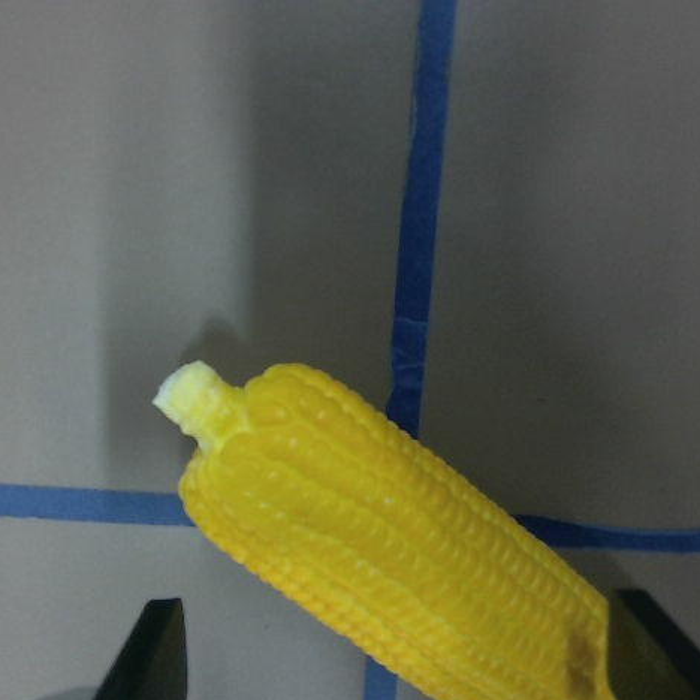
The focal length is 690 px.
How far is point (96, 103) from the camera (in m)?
0.191
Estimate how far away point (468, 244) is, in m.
0.200
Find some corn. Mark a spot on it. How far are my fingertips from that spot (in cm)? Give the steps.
Where the fingertips would meet: pixel (391, 610), depth ≈ 16.0 cm
Corn: pixel (394, 539), depth ≈ 16.5 cm
Ahead = object depth - fingertip depth = 16.5 - 16.0 = 0.5 cm
Right of the fingertips ≈ 0.1 cm
Down from the fingertips ≈ -1.5 cm
Total distance = √(ahead² + right² + down²) = √(0.5² + 0.1² + (-1.5)²) = 1.6 cm
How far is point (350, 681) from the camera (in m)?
0.219
